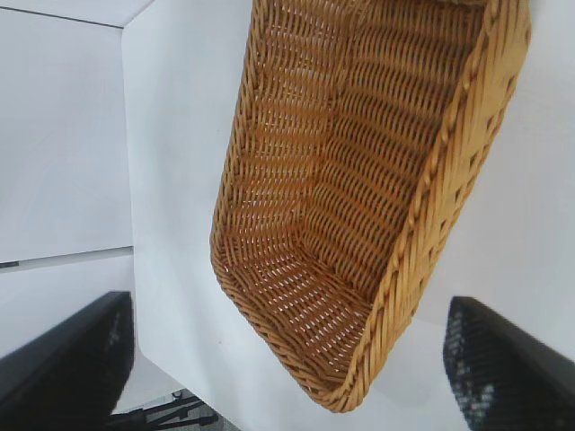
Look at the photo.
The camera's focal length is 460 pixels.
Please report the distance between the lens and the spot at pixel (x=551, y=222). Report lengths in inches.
around 10.1 inches

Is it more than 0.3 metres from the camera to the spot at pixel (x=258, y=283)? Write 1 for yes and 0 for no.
1

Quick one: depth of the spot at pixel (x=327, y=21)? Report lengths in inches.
around 13.6 inches

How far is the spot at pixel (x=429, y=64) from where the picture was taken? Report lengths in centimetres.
around 30.0 centimetres

